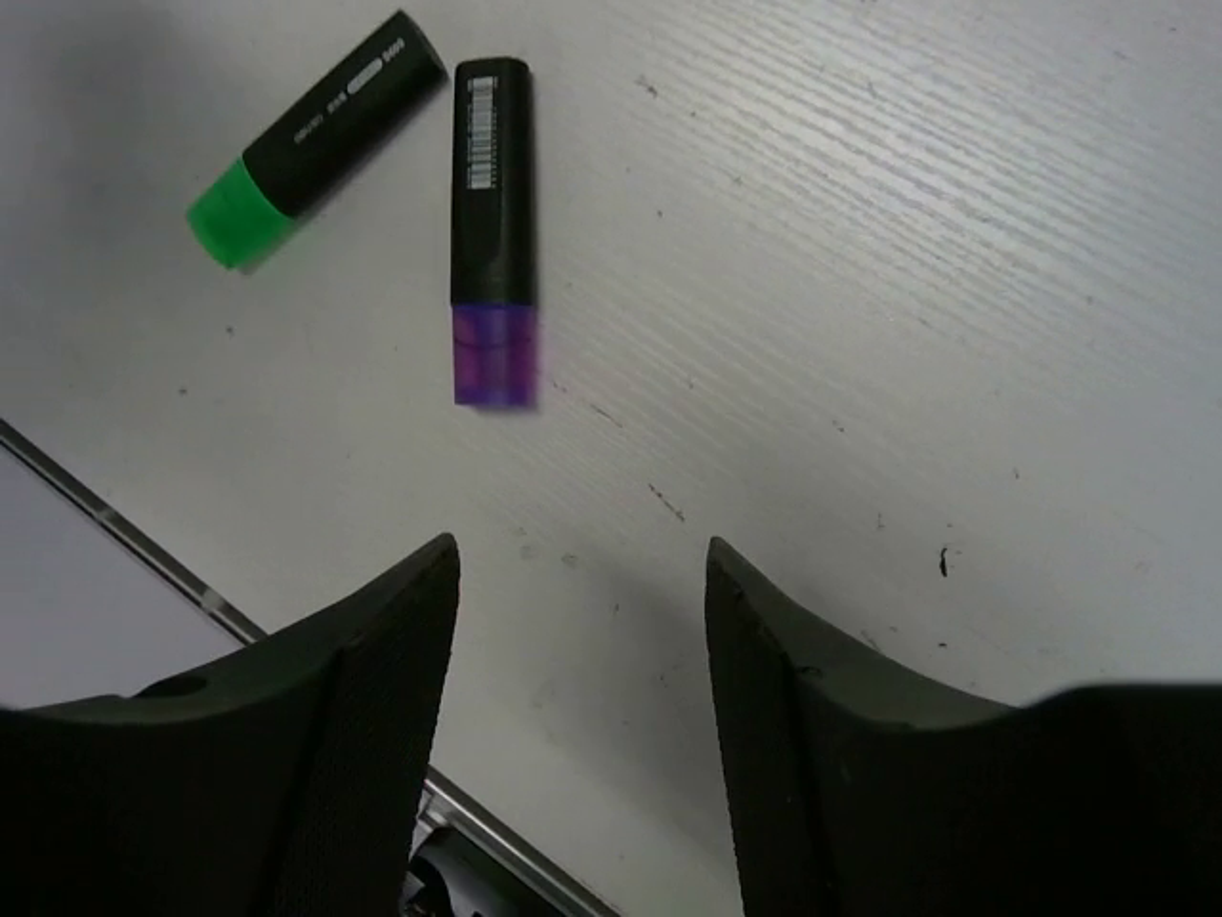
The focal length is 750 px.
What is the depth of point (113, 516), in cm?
31.9
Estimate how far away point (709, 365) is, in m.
0.229
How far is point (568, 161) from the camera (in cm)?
23.1
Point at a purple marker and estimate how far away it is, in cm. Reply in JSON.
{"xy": [493, 119], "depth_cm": 22.4}
